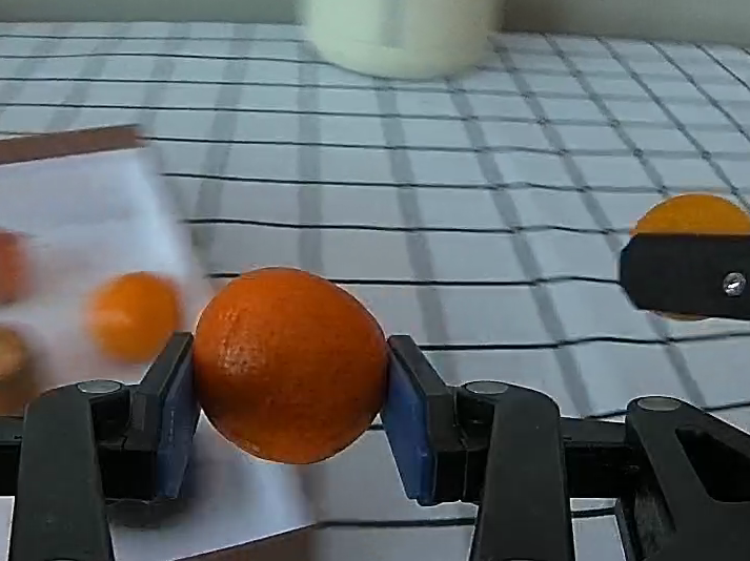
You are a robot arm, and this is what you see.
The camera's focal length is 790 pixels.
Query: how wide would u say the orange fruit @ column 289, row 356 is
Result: roughly 3.3 centimetres
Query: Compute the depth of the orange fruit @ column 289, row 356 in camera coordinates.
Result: roughly 12.6 centimetres
